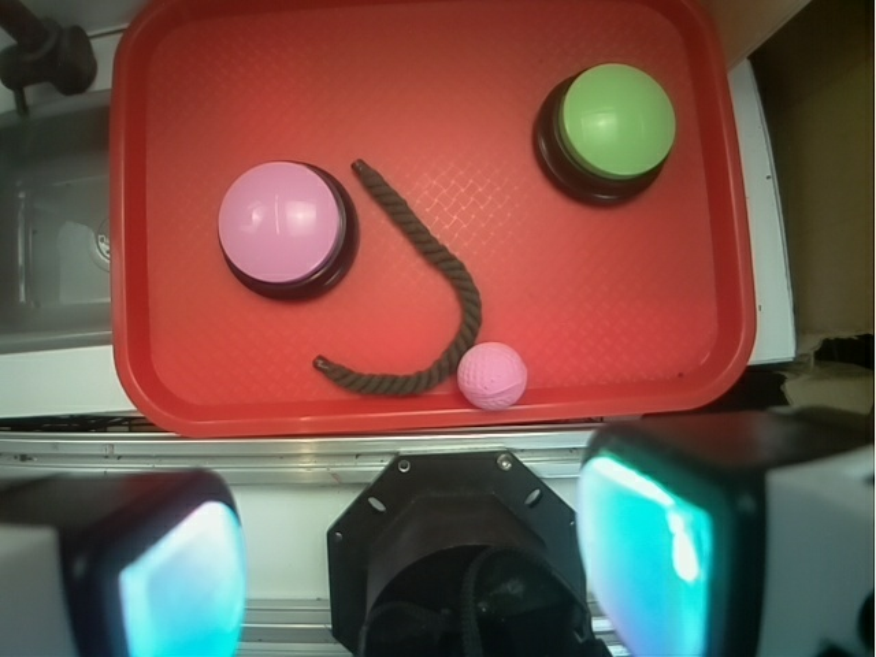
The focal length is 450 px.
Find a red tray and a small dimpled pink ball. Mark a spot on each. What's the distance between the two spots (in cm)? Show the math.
Red tray: at (411, 111), depth ≈ 29.5 cm
Small dimpled pink ball: at (494, 375), depth ≈ 26.2 cm
Difference across the image ≈ 17.8 cm
Depth difference = 29.5 − 26.2 = 3.3 cm
Straight-line distance = √(difference across the image² + depth difference²) = √(17.8² + 3.3²) = 18.1 cm
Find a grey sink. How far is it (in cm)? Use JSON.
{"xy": [41, 232], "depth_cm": 29.6}
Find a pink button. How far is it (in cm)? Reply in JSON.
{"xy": [281, 223], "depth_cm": 25.5}
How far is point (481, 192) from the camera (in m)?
0.294
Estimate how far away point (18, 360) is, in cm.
29.3
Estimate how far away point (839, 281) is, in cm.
27.0
